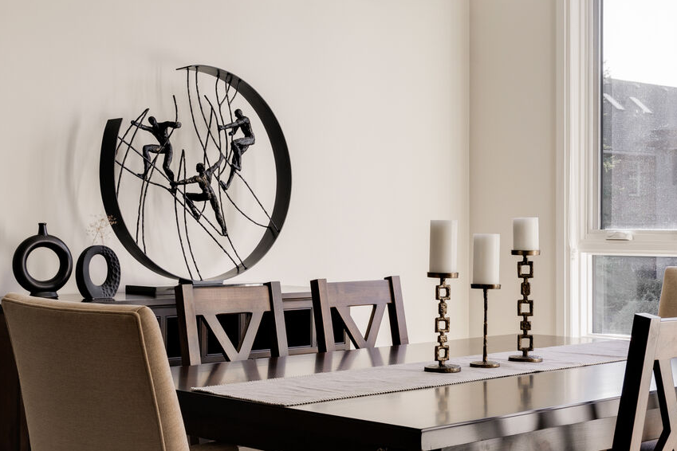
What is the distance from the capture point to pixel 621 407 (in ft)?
6.67

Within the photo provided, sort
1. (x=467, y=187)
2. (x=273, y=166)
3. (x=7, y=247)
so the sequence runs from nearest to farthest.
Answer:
1. (x=7, y=247)
2. (x=273, y=166)
3. (x=467, y=187)

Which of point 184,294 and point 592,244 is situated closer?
point 184,294

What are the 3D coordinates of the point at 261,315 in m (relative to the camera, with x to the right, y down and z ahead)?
(-0.23, 0.27, 3.23)

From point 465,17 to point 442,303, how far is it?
2960 millimetres

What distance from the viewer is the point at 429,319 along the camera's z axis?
5.10 m

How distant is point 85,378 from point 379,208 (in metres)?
3.06

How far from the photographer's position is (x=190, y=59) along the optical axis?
4.21 meters

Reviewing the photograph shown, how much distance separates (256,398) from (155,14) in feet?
7.37

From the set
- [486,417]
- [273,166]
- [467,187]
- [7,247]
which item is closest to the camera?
[486,417]

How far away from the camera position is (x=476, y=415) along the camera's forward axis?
2.05m

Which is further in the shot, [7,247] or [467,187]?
[467,187]

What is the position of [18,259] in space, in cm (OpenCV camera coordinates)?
(-104, 11, 352)

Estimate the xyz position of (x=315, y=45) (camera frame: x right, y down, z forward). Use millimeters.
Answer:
(-99, -768, 4657)

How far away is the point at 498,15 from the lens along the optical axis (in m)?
5.20

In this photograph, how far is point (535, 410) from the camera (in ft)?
6.95

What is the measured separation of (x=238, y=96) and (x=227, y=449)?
81.6 inches

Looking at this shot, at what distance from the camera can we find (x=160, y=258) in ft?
13.5

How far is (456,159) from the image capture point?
526 cm

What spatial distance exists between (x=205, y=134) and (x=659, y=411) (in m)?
2.50

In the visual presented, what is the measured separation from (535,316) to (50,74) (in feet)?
8.11

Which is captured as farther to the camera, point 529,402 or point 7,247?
point 7,247

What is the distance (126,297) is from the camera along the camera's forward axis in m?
3.73
